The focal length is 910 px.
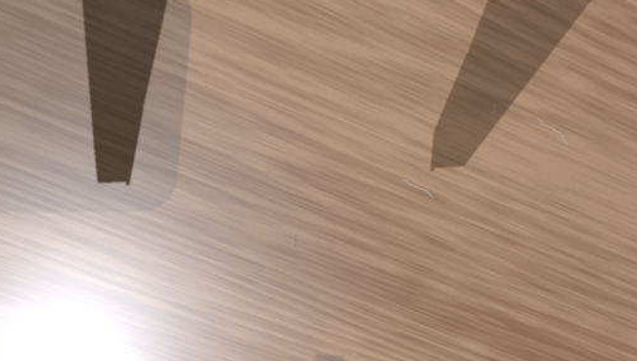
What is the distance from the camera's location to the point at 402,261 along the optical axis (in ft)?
0.592

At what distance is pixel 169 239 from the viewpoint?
6.79 inches

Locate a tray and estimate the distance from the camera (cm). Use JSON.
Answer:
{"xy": [256, 215], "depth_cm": 17.3}

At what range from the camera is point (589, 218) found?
7.15 inches

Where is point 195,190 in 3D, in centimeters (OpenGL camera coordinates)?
(-2.3, -0.2, -16.9)

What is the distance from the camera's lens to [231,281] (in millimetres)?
178

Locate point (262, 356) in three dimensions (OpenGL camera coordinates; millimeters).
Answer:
(-12, -36, -186)

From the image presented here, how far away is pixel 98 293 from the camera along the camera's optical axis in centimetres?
17.5

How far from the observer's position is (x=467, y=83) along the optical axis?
167 mm

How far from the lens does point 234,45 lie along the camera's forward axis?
0.521 feet

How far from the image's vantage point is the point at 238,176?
16.9 cm
